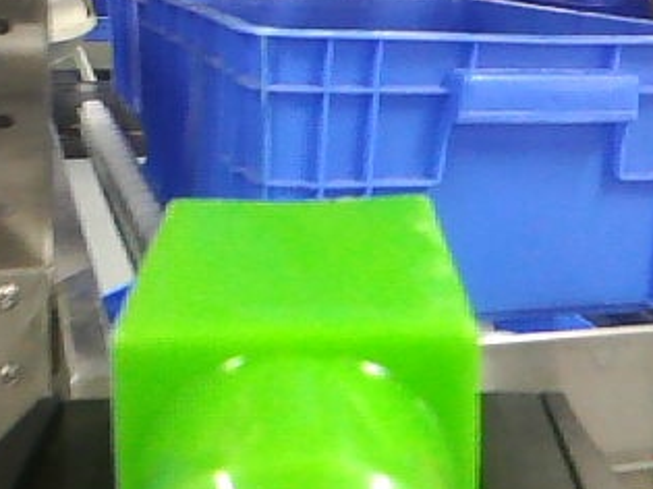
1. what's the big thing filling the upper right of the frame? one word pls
bin
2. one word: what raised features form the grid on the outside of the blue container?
ribs
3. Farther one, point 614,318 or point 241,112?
Point 614,318
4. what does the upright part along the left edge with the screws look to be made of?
It looks like bare metal.
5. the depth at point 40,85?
About 515 millimetres
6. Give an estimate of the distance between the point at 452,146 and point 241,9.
About 343 millimetres
